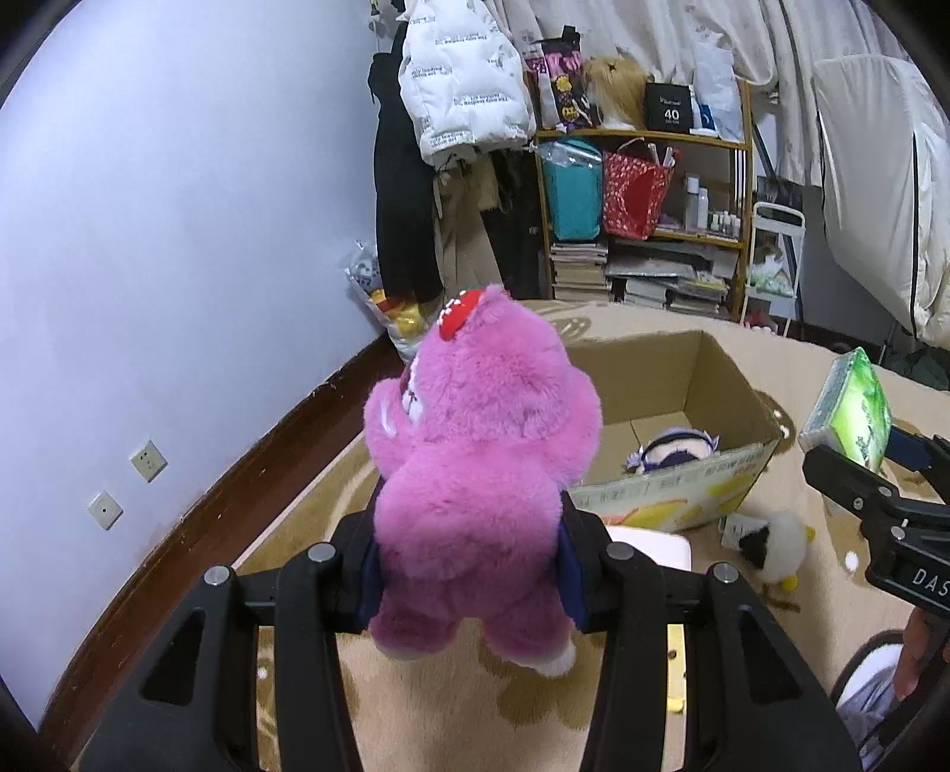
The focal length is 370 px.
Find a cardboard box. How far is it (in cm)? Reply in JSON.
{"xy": [658, 382], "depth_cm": 33.8}
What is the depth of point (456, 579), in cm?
8.0
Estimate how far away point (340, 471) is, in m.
0.405
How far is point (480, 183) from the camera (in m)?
1.039
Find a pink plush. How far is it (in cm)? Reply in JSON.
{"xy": [490, 424], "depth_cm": 9.1}
